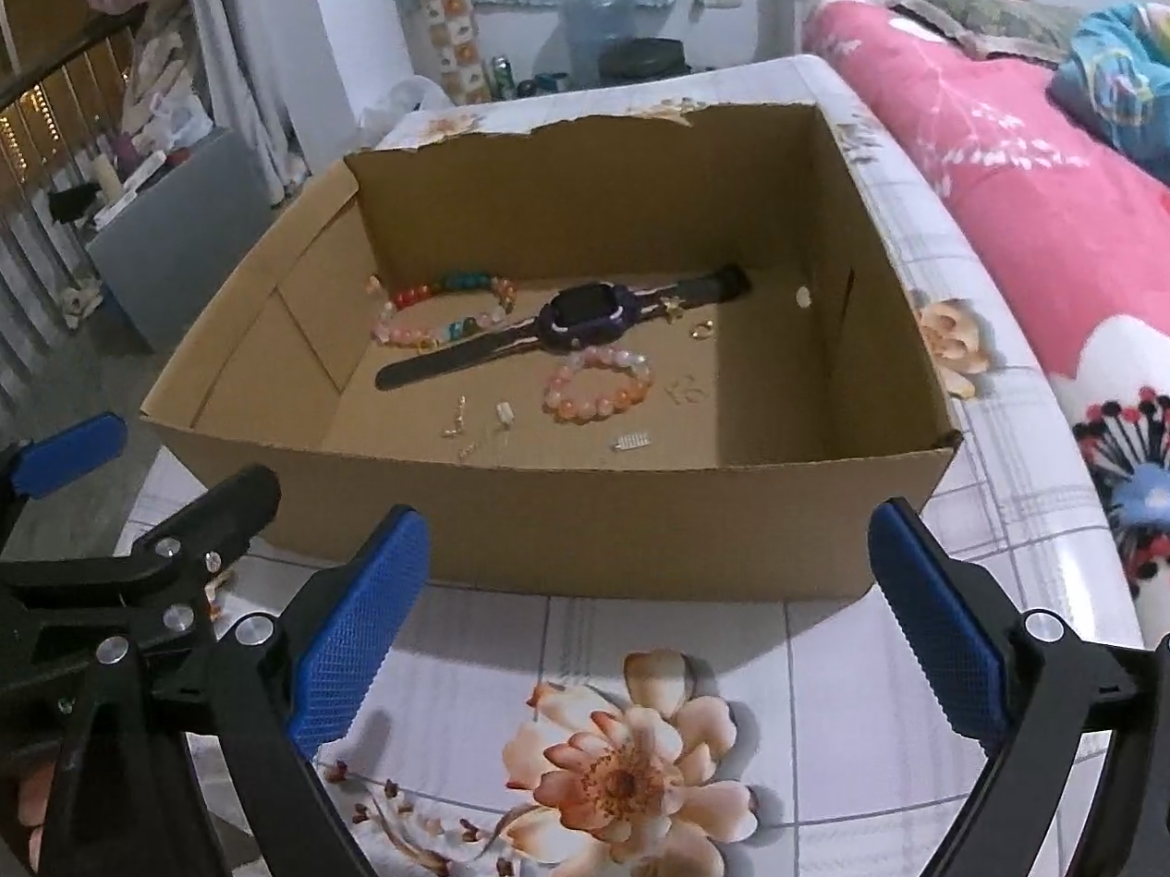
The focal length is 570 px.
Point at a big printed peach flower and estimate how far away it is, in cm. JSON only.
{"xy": [627, 810], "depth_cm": 15.8}
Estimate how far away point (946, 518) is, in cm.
21.5
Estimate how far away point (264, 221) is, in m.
1.387
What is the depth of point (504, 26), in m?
1.840
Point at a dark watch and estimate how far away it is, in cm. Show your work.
Pixel: (591, 314)
Opposite edges: (442, 347), (748, 280)
Size in pixels = √((748 − 442)² + (347 − 280)²) = 313 px
True size ≈ 19.1 cm
Depth = focal length × true size / size in pixels = 570 × 19.1 / 313 = 34.8 cm
